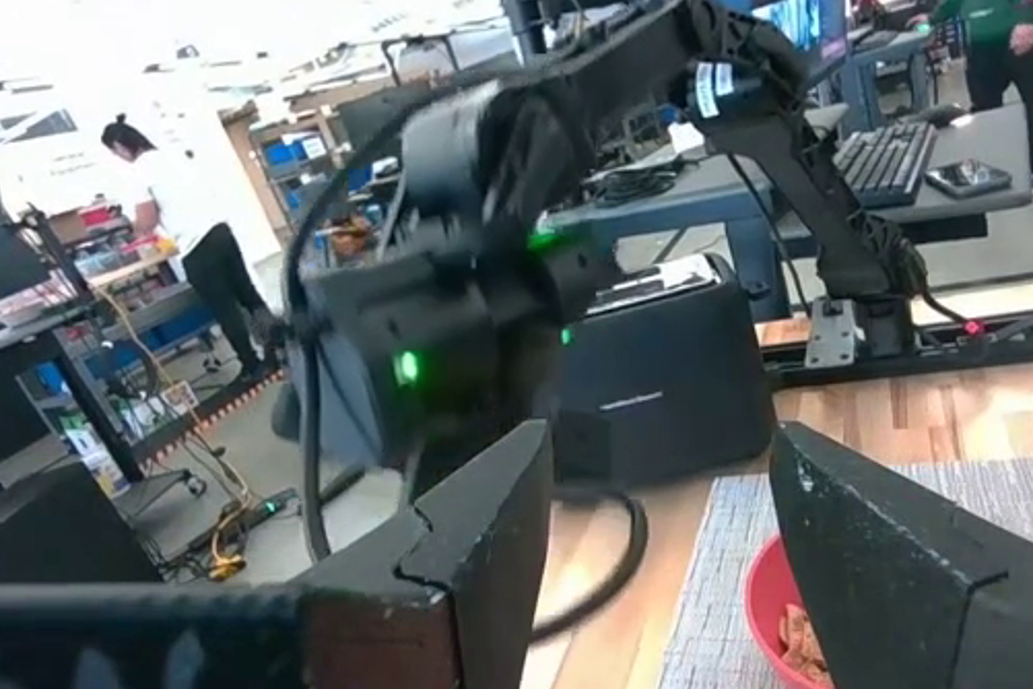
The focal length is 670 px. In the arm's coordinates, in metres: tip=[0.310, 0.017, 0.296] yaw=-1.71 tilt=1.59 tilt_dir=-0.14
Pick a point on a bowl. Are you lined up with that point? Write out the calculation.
Bowl: at (772, 586)
Going straight down, the gripper lands: below the image
Gap right in the image ≈ 0.029 m
Gap up in the image ≈ 0.238 m
Image right, in the arm's axes = (cos(yaw), sin(yaw)) = (cos(-1.71), sin(-1.71)) = (-0.139, -0.990)
Image up, in the arm's axes = (-sin(yaw), cos(yaw)) = (0.990, -0.139)
Move = gap right * image right + gap up * image up = 0.029 * (-0.139, -0.990) + 0.238 * (0.990, -0.139) = (0.232, -0.062) m
New position = tip + move = (0.310, 0.017) + (0.232, -0.062) = (0.542, -0.045) m
Length of the move = sqrt(0.232^2 + (-0.062)^2) = 0.240 m
Lined up (within 0.02 m)? 0.240 >= 0.02, so no
